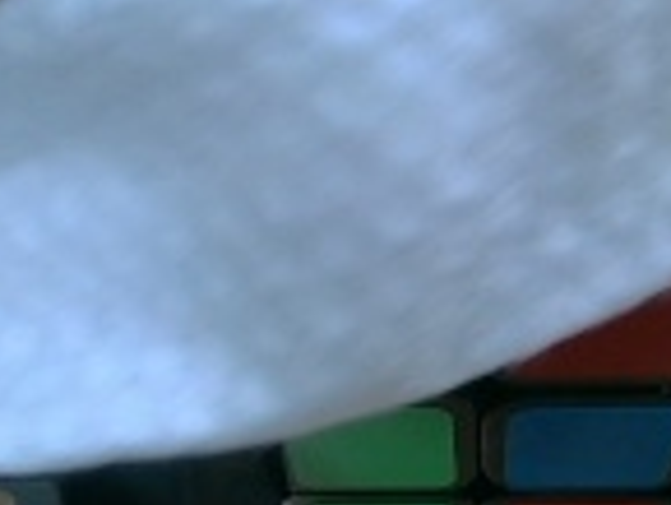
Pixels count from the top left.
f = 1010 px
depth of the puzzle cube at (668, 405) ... 7.6 cm
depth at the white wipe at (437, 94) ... 6.7 cm
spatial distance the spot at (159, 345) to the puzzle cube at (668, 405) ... 3.8 cm
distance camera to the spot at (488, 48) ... 6.6 cm
